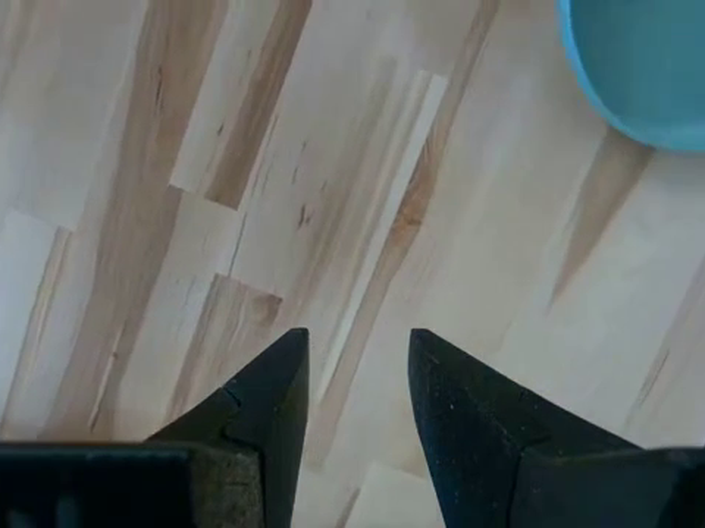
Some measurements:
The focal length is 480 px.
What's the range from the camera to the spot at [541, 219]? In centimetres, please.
28.3 centimetres
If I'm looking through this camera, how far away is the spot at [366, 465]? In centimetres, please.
29.6 centimetres
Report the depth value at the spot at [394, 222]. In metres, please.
0.281 metres
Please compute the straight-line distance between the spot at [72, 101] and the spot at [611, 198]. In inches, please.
12.6 inches
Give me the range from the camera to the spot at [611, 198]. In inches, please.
11.2 inches
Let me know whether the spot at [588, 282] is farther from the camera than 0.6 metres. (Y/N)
N
